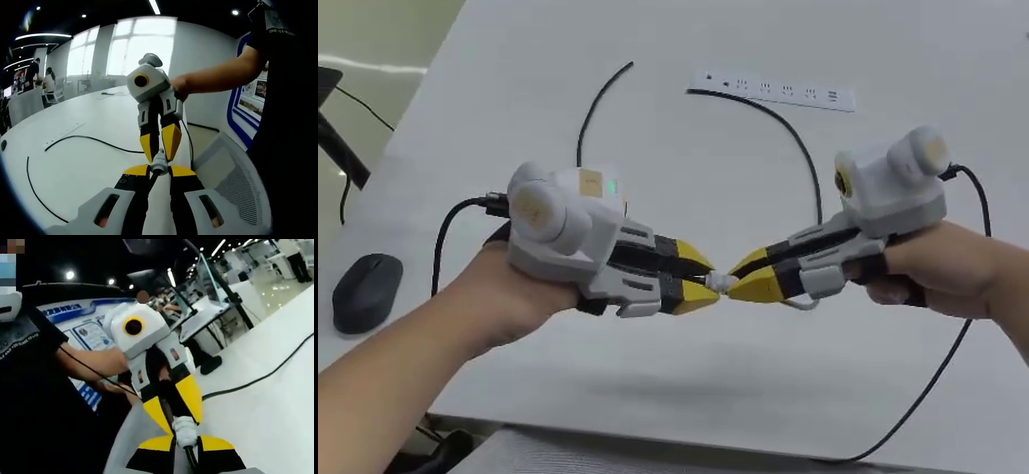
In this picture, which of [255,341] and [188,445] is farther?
[255,341]

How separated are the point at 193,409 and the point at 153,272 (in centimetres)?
148.9

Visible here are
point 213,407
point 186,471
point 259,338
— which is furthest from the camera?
point 259,338

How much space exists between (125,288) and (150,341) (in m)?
3.98

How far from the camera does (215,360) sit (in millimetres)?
502

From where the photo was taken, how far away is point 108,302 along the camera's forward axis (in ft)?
9.61

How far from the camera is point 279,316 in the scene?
41.0 centimetres

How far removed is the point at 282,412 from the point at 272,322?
42.1 cm

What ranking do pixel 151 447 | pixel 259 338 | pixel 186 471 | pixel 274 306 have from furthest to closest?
pixel 274 306 > pixel 259 338 > pixel 186 471 > pixel 151 447

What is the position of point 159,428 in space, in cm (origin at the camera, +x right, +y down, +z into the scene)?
(0.2, 18.6, 33.6)

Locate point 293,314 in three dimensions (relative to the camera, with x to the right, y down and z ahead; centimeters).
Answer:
(51.4, -18.4, 33.9)

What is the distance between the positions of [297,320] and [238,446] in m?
0.48

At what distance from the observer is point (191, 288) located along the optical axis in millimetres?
4564

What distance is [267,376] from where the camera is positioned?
0.28m

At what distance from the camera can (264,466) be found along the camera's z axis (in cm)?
12.8

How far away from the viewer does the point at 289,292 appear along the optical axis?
1.80m

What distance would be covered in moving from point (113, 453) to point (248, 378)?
1.305 feet

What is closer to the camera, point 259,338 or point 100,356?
point 100,356

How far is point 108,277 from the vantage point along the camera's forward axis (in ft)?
9.23

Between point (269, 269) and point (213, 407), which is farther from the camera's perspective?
point (269, 269)

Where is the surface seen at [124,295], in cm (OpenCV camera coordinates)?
(-95.2, -170.0, 368.3)

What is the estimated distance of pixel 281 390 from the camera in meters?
0.22

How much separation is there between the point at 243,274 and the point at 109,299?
14.979 feet
